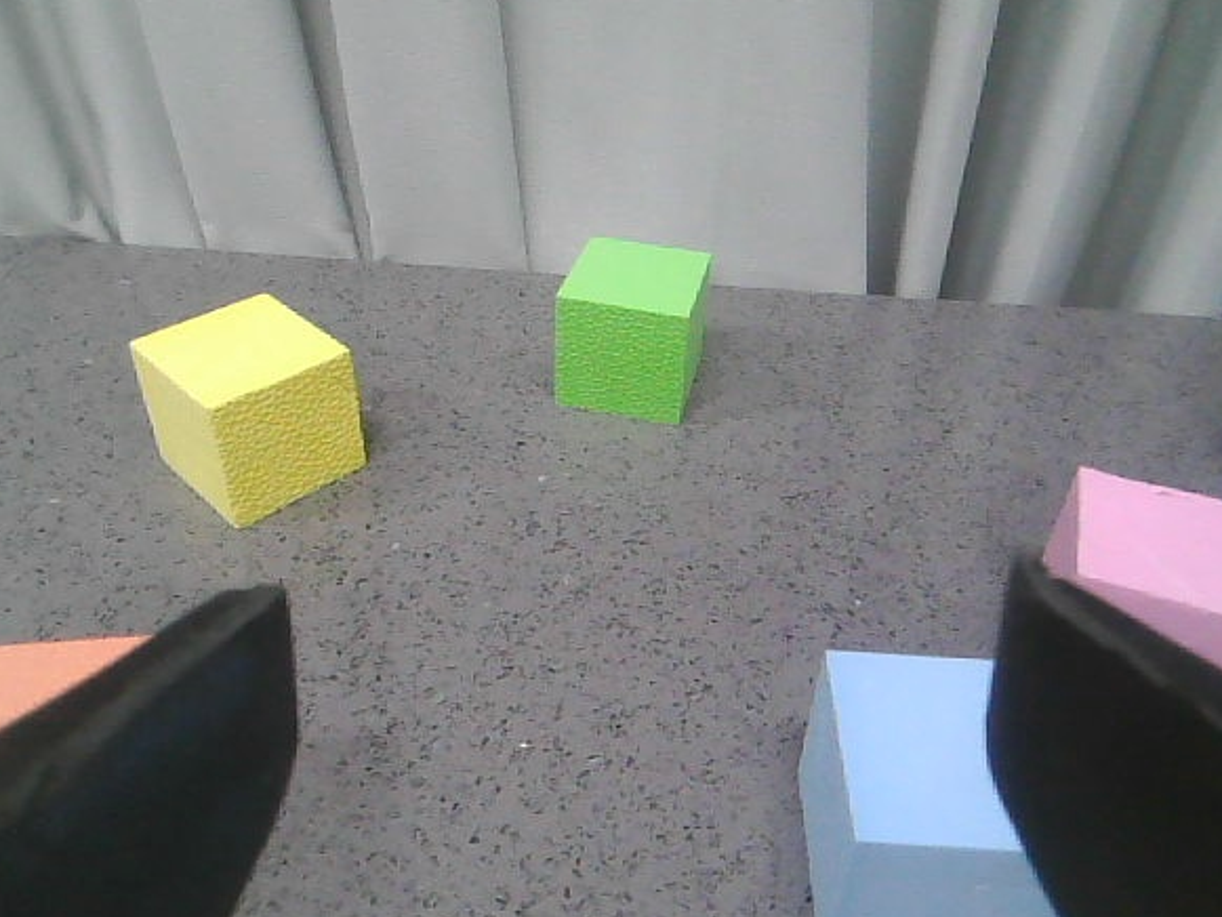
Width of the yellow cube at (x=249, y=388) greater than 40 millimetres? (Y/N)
Y
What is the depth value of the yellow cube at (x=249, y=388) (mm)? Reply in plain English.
The camera is 388 millimetres from the yellow cube at (x=249, y=388).
